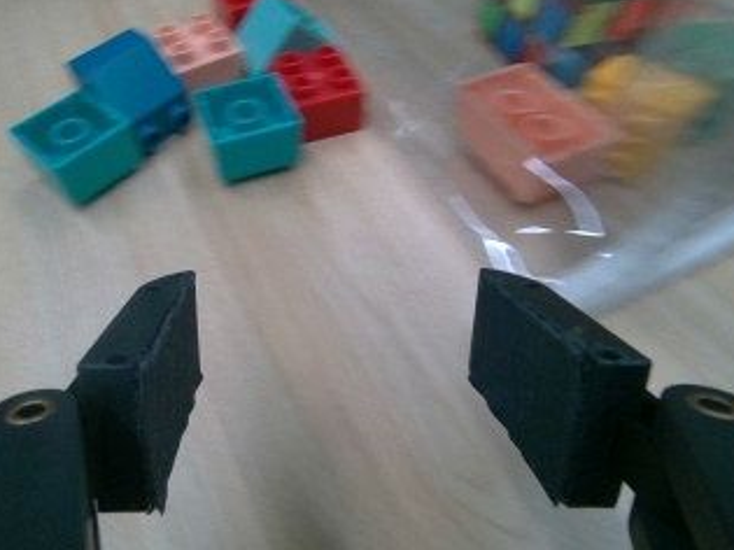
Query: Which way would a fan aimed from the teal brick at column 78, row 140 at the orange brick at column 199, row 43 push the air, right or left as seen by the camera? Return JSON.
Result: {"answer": "right"}
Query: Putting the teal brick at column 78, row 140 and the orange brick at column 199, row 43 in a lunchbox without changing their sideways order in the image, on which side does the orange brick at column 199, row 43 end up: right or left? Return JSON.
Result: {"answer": "right"}
